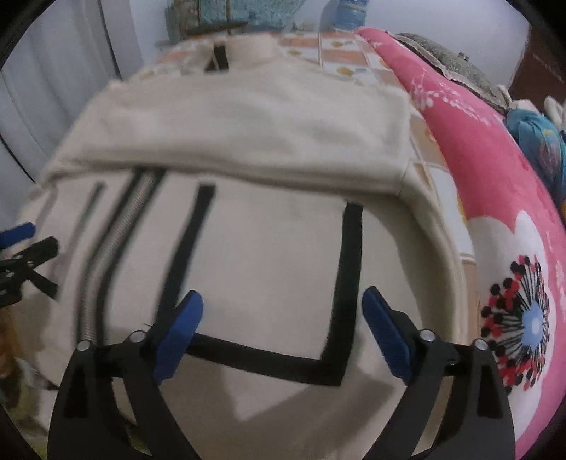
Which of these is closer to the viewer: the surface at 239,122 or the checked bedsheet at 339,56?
Pretty sure it's the surface at 239,122.

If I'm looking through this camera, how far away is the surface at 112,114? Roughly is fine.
Roughly 18 cm from the viewpoint.

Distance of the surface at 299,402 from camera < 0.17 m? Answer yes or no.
Yes

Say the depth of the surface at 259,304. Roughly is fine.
I'd say 12 cm.

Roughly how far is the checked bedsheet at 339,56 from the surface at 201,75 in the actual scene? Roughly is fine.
roughly 29 cm

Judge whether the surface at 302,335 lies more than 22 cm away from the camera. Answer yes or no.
No

